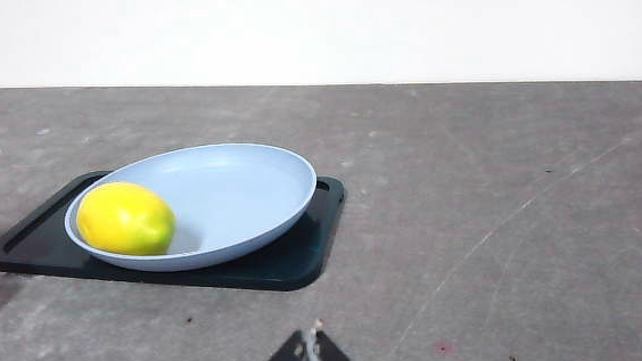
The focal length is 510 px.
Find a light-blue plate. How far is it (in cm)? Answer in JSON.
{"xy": [235, 195], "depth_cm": 44.9}
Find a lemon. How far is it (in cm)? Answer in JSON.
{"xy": [123, 218], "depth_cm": 34.7}
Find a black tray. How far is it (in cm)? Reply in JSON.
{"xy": [38, 246], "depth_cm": 41.1}
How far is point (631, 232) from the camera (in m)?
0.38
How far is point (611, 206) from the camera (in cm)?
41.4
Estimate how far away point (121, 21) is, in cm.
76.7
